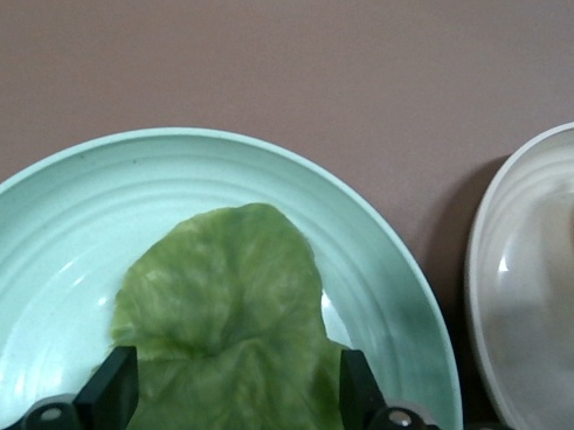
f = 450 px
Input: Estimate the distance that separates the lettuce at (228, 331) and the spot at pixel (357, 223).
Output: Around 6.8 centimeters.
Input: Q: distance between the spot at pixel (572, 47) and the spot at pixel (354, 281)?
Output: Around 21.6 centimeters.
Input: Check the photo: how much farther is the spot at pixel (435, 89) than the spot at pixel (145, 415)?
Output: Around 9.9 centimeters.
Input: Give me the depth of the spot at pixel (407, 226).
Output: Around 21.9 centimeters.
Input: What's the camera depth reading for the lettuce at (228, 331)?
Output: Around 16.2 centimeters.
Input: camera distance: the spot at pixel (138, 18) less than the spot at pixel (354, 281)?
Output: No.
